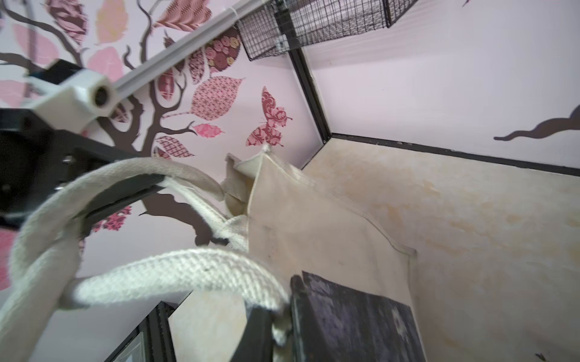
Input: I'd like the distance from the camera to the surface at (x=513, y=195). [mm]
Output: Looks like 359 mm.
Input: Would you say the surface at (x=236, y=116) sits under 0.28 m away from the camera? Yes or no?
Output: no
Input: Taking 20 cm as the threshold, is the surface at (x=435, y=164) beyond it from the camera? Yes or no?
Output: yes
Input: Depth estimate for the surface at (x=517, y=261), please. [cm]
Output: Estimated at 30.1 cm.
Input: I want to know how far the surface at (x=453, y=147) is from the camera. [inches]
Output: The surface at (x=453, y=147) sits about 19.4 in away.
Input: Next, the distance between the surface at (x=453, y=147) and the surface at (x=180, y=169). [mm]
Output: approx 597 mm
